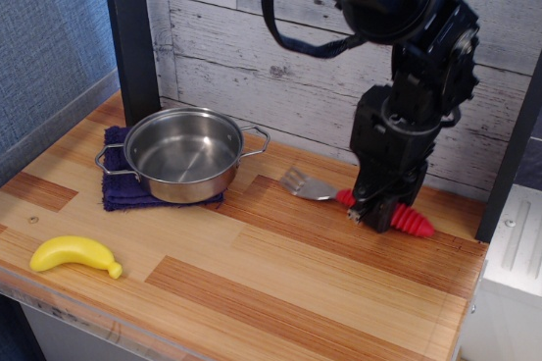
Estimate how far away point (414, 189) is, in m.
0.471
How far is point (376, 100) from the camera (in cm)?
41.0
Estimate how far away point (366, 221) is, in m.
0.478
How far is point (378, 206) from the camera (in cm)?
44.0
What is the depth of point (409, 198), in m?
0.481
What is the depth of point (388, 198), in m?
0.433
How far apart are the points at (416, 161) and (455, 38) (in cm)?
11.9
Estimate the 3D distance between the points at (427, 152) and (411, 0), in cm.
21.3
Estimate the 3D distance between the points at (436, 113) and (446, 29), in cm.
8.4
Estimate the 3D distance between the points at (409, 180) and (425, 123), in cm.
8.3
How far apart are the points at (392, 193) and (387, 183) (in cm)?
1.6
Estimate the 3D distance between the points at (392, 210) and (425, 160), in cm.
4.8
